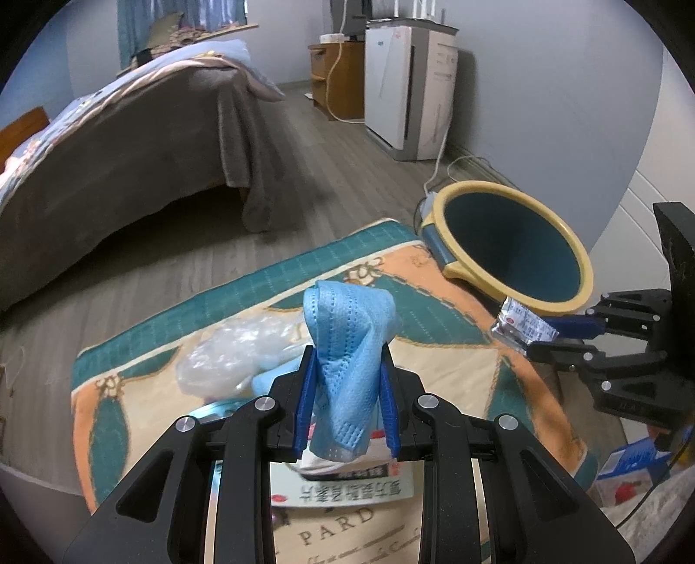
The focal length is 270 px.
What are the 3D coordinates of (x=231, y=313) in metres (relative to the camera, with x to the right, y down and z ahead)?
(-0.120, 0.027, 0.256)

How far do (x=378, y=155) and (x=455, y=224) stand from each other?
0.762 meters

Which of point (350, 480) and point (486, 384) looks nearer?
point (350, 480)

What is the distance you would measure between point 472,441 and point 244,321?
0.199m

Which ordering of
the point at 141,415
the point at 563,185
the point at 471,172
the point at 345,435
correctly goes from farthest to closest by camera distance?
the point at 471,172 > the point at 563,185 > the point at 141,415 > the point at 345,435

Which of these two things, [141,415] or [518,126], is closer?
[141,415]

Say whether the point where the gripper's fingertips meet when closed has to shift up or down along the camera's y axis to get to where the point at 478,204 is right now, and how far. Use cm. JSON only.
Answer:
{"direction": "up", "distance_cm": 16.9}

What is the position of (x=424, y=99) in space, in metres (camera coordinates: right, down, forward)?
(0.281, -0.686, 0.776)

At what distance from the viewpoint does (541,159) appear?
59.4 cm

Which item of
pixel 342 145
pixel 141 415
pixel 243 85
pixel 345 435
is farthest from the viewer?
pixel 342 145

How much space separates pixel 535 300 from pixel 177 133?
2.460 feet

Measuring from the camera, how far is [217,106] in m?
0.448

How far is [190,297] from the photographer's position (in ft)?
1.851

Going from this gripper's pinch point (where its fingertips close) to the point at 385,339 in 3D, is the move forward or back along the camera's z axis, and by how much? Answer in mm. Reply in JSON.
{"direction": "back", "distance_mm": 22}

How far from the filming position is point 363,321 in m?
0.104

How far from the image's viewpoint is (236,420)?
0.066 m

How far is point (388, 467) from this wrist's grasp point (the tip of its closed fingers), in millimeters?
102

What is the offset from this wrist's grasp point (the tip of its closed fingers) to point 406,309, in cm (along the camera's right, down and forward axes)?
(5.8, -1.2, 13.0)

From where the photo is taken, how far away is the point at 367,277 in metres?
0.283

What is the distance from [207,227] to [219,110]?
1.223 feet

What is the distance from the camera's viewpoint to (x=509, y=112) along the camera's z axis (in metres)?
0.627

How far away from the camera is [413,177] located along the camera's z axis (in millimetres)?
890

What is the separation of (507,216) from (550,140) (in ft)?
1.538

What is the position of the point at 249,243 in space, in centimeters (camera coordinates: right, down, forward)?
(-26.1, -11.4, 67.2)

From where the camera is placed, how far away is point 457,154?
3.165 feet

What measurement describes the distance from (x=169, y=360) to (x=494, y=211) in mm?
511
